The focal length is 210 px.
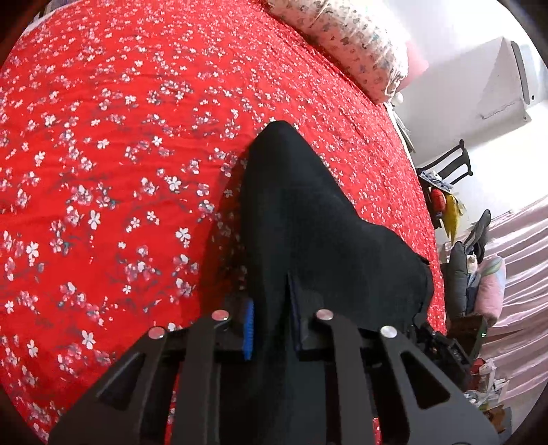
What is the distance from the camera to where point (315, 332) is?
75mm

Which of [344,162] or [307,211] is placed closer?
[307,211]

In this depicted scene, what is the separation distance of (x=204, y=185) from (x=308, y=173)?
9.0cm

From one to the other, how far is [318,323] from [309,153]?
167 mm

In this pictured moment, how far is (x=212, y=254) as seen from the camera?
0.138 meters

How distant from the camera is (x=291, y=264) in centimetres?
14.7

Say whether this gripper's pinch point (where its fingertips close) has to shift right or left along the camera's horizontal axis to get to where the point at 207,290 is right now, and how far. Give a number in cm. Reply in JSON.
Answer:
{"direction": "left", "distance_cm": 4.3}

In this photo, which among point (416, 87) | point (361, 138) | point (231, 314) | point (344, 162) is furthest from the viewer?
point (416, 87)

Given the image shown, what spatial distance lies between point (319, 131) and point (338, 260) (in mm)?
229

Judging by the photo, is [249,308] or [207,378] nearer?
[207,378]

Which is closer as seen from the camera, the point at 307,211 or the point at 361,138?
the point at 307,211

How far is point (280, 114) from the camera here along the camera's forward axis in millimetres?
256

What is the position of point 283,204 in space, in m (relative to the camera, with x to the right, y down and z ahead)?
(0.007, -0.015, 0.158)

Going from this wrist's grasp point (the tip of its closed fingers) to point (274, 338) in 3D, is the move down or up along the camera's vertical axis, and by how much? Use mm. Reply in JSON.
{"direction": "down", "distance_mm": 34}

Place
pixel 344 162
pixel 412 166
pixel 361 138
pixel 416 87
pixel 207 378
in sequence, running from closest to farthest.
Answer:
pixel 207 378 < pixel 344 162 < pixel 361 138 < pixel 412 166 < pixel 416 87

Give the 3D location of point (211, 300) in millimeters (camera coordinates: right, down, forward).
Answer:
(-40, 49, 126)

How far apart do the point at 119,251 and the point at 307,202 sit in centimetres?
14.1

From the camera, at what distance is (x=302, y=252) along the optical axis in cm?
15.6

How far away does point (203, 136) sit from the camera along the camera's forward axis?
0.166 metres

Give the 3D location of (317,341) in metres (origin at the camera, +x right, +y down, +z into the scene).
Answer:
(0.017, 0.045, 0.070)

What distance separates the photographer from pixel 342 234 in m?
0.180

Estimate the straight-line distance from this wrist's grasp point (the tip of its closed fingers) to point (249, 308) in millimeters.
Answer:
43

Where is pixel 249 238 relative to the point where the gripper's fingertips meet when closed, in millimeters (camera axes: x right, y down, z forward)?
(-16, -25, 10)

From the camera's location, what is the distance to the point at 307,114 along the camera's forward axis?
1.028 ft

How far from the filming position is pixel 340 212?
0.184 metres

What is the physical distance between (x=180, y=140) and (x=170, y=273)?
0.343 feet

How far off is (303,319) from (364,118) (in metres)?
0.689
